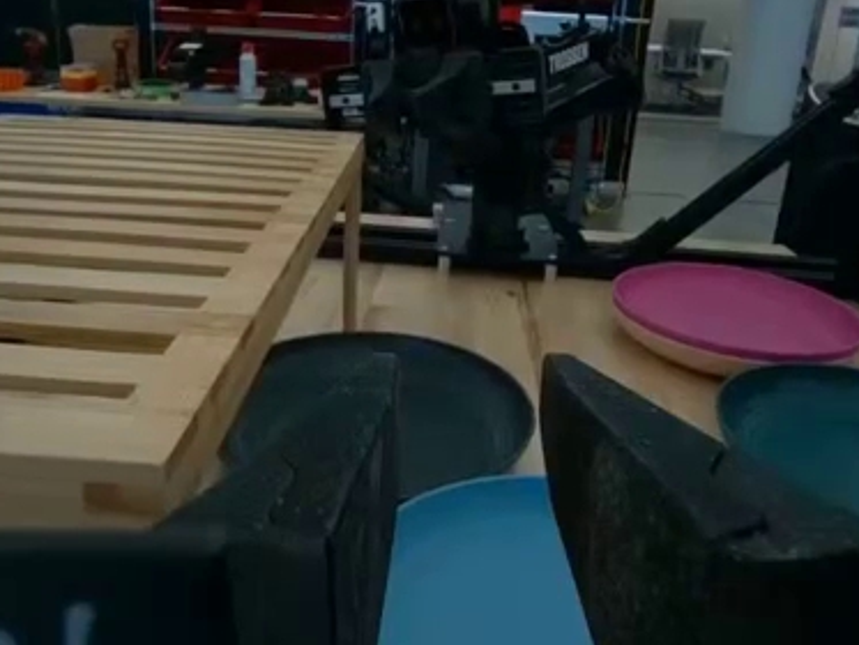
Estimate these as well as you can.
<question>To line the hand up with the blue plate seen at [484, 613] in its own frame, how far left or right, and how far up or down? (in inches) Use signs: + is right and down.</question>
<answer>0.7, 7.3</answer>
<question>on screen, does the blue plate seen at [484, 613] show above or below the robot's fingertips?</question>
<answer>below</answer>
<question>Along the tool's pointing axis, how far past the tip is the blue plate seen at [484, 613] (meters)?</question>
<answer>0.145</answer>
